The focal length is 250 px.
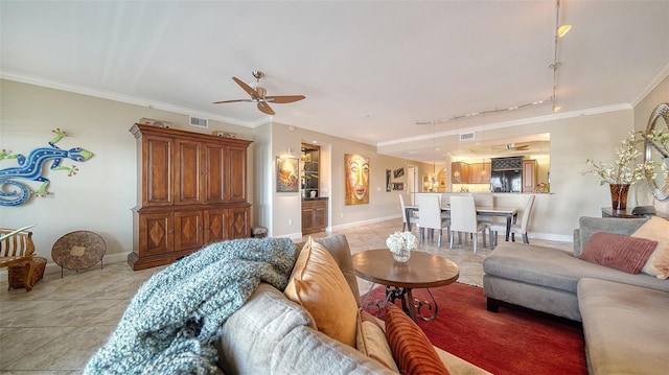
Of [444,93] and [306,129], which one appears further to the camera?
[306,129]

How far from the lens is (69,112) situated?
3.43m

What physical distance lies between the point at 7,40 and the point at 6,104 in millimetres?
1175

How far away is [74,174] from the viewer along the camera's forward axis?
3.45 metres

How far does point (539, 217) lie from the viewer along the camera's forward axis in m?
5.09

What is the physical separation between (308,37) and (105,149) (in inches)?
140

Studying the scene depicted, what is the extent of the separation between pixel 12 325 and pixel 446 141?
7.22m

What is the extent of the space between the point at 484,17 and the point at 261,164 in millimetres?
4295

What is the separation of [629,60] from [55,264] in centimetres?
751

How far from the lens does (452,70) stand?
2.98m

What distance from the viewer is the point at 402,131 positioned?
6.14 m

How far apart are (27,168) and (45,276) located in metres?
1.40

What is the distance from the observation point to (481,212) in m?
4.30

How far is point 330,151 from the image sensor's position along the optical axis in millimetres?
6305

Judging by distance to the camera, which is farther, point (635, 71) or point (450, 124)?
point (450, 124)

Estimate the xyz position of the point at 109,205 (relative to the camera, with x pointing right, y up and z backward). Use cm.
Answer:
(-340, -27, -371)

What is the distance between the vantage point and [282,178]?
5148 millimetres

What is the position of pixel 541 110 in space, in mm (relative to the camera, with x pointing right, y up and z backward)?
(3793, 1414, -4488)

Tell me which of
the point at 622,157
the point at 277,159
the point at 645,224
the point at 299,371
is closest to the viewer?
the point at 299,371

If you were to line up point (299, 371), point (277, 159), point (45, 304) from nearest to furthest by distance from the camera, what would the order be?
point (299, 371) → point (45, 304) → point (277, 159)

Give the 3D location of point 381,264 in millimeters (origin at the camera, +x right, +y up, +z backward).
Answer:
(387, -644, -2045)

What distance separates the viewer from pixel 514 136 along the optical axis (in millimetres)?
5207

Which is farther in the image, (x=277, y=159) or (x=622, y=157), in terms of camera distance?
(x=277, y=159)
